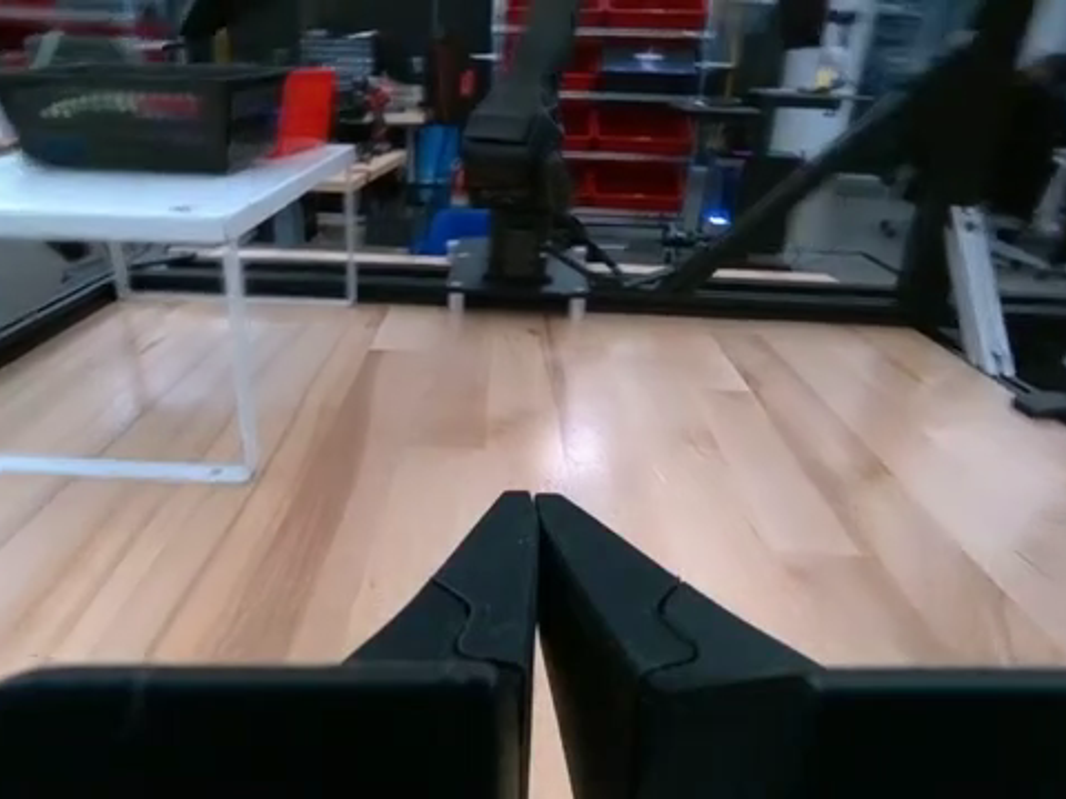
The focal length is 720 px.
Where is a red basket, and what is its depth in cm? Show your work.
Location: (638, 129)
Edges: (593, 127), (691, 133)
Size in pixels = sqrt((691 - 593)^2 + (133 - 127)^2) = 98 px
Real size ≈ 46.7 cm
Depth = focal length * real size / size in pixels = 720 * 46.7 / 98 = 343.1 cm
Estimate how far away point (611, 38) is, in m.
3.366
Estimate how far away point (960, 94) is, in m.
0.569
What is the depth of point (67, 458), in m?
0.391
